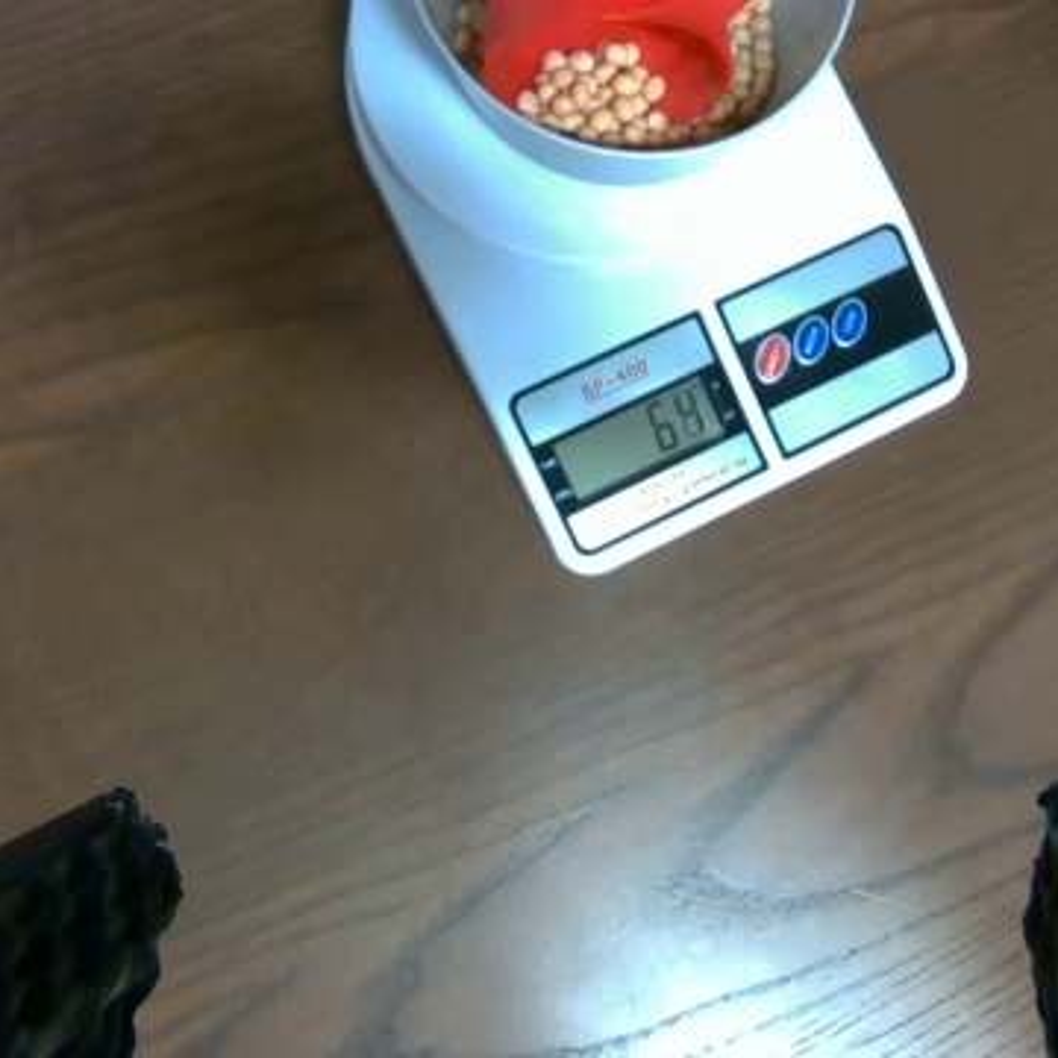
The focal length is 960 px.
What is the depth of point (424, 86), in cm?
26.9
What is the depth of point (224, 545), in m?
0.303
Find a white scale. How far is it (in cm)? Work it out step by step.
Pixel: (697, 318)
Opposite edges: (436, 308), (851, 106)
Apparent size = √((851 − 436)² + (308 − 106)²) = 462 px
Physical size ≈ 15.1 cm
Depth = focal length × physical size ÷ apparent size = 960 × 15.1 ÷ 462 = 31.4 cm
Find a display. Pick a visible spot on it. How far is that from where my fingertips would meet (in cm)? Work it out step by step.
Where the fingertips would meet: at (603, 866), depth ≈ 9.5 cm
Display: at (665, 424), depth ≈ 30.3 cm
Forward = object depth − fingertip depth = 30.3 − 9.5 = 20.8 cm
Right of the fingertips ≈ 1.8 cm
Down from the fingertips ≈ -6.7 cm
Distance = √(forward² + right² + down²) = √(20.8² + 1.8² + (-6.7)²) = 21.9 cm
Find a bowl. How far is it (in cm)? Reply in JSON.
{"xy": [580, 163], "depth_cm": 24.9}
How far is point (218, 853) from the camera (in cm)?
29.7
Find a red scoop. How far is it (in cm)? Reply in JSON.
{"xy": [703, 74], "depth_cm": 27.5}
